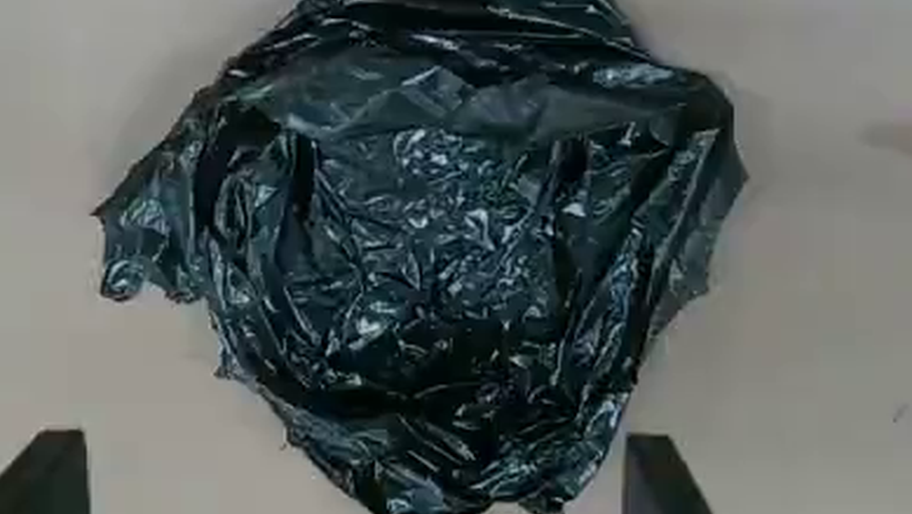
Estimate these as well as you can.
Would the black bag located at column 439, row 205 remain out ahead of the end effector after it moves 0.9 meters forward? (Y/N) N
Looking at the image, how far left or right of the fingertips is the black bag located at column 439, row 205? right: 0.020 meters
